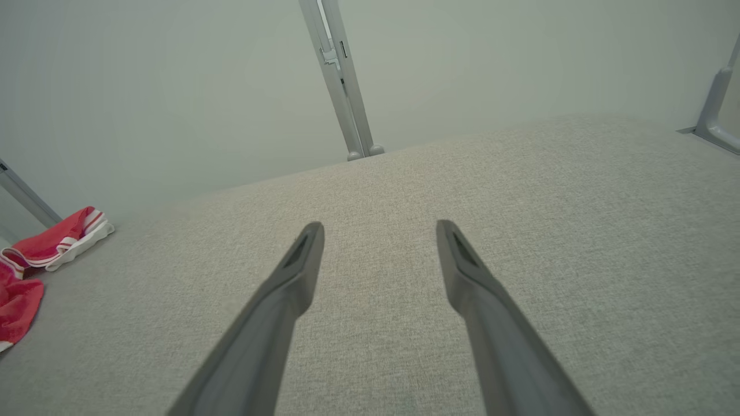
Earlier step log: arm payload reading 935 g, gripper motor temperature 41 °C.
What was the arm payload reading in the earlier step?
935 g
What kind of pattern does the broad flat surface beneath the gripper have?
Fine grey speckles
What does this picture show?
A gripper's two grey fingers reach over a speckled grey surface with pale walls and metal frame posts behind it, and a red and white piece of fabric lies at the left.
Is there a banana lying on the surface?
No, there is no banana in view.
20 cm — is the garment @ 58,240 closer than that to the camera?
no
